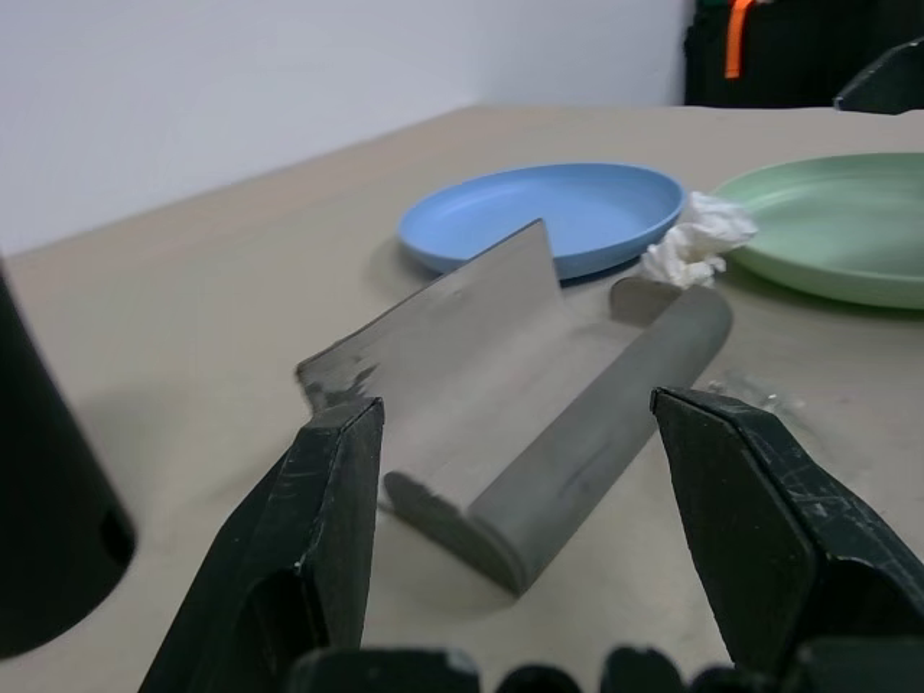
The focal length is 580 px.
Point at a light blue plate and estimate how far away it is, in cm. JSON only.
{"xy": [601, 210], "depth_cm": 40.0}
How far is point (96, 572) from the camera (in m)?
0.179
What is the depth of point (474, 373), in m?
0.251
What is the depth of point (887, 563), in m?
0.059
